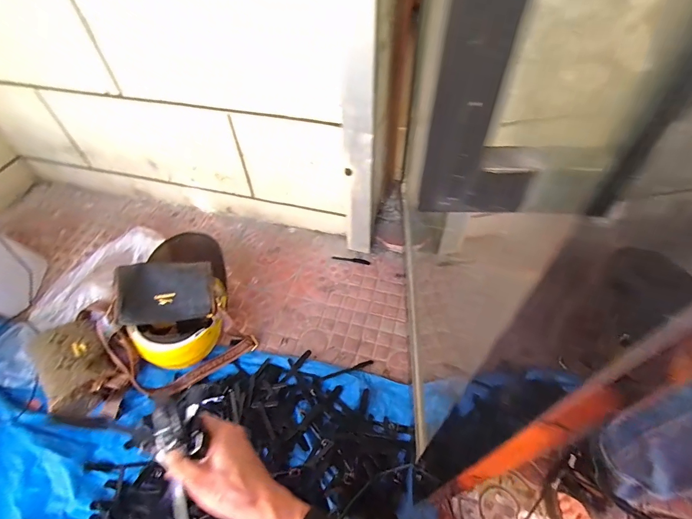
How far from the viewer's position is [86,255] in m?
1.170

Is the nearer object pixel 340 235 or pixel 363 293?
pixel 363 293

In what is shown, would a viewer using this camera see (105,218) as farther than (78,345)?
Yes

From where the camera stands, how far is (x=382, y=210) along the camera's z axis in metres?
1.277

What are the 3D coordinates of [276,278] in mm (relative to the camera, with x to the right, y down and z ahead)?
(-224, 64, 1138)

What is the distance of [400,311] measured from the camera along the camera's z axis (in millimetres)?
1023

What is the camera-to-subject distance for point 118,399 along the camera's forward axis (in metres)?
0.843

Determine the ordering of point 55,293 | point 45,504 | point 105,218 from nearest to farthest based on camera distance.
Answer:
point 45,504 → point 55,293 → point 105,218

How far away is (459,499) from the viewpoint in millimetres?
735

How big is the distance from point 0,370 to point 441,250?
1244 millimetres

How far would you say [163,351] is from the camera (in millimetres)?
813

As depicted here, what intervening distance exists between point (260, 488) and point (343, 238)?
91.6 cm

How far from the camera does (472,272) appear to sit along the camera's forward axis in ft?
3.429

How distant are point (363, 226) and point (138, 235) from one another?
72.7 centimetres

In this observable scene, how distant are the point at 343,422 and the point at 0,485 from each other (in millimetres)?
743

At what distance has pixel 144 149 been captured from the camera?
1.365 m

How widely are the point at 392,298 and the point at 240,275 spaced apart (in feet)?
1.626

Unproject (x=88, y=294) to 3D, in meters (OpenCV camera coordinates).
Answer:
(-0.742, 0.100, 1.017)

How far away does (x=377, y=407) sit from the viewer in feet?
2.809

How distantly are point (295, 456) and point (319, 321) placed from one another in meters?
0.347

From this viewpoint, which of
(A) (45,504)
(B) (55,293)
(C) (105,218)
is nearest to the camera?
(A) (45,504)

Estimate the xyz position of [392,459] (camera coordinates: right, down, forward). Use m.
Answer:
(0.104, 0.449, 0.781)

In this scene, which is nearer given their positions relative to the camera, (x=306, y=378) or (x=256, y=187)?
(x=306, y=378)
